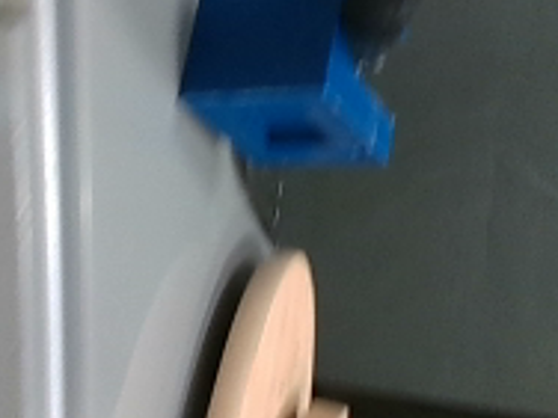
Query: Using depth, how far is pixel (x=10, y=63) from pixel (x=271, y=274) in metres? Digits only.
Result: 0.135
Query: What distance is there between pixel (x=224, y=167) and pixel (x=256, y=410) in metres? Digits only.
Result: 0.069
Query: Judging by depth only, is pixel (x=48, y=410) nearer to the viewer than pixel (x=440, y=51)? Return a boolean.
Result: True
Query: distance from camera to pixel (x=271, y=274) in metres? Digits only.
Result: 0.275
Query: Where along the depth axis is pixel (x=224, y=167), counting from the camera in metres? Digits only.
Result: 0.263
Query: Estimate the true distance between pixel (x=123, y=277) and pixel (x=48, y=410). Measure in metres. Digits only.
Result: 0.034
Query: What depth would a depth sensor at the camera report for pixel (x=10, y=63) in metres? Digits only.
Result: 0.156
